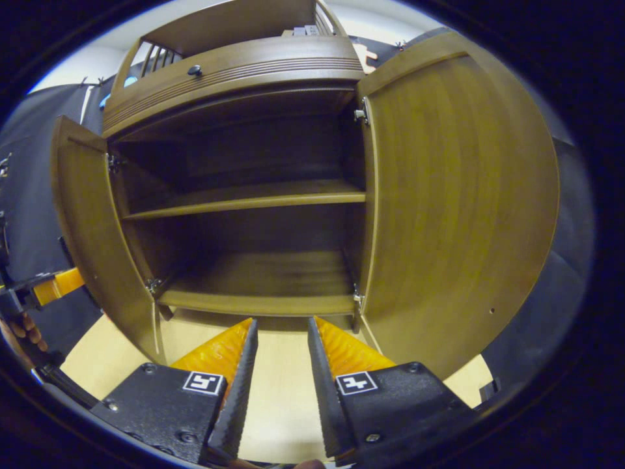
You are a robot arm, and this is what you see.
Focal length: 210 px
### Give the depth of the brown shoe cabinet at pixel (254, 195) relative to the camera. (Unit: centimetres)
Around 37.1 centimetres

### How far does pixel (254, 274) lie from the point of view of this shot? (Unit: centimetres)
Around 60.8 centimetres

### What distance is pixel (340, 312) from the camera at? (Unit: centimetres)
Around 46.1 centimetres

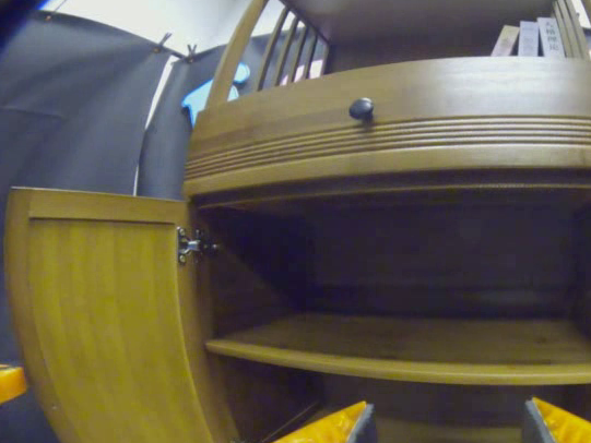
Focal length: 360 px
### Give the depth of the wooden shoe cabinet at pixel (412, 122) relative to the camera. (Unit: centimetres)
Around 32.3 centimetres

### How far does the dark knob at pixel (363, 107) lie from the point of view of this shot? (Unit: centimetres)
Around 34.3 centimetres

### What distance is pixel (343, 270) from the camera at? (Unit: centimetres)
Around 64.7 centimetres

